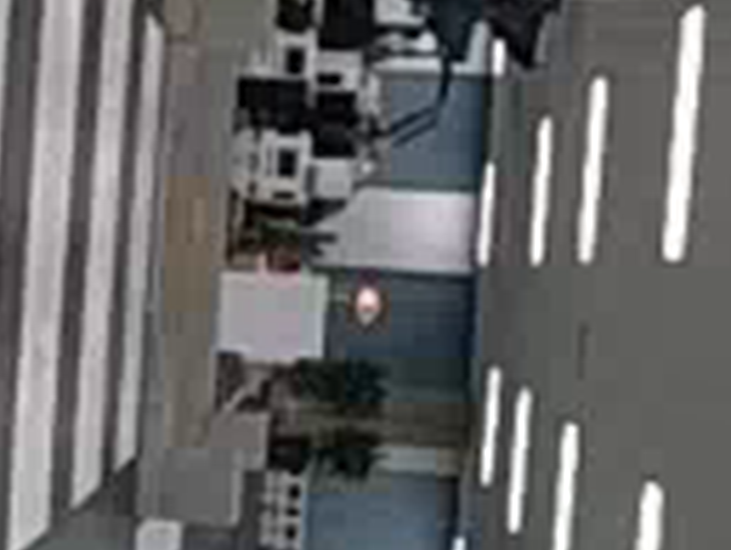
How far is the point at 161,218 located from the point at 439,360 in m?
9.206

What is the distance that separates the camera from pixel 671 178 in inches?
269.40

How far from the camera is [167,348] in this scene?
22.117 feet

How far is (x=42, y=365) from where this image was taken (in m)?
4.268

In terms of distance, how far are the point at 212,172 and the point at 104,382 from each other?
2.362 metres

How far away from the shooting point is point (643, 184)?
7.417 metres

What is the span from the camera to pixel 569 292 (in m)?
9.347

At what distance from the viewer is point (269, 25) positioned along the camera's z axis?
268.27 inches

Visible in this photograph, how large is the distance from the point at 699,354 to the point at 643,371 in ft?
3.340

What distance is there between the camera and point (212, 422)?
26.762ft

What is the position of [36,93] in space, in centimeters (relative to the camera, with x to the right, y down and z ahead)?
(-109.0, -60.4, 396.8)

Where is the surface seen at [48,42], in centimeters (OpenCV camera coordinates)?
(-108.2, -79.5, 408.9)

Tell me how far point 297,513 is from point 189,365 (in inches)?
339.51

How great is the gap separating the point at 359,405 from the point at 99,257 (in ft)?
34.281

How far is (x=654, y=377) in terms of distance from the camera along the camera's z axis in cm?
684.2

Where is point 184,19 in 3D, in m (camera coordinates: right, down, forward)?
(-0.973, -1.352, 6.481)

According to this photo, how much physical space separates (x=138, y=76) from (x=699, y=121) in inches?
108.20

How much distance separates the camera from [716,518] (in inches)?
217.91
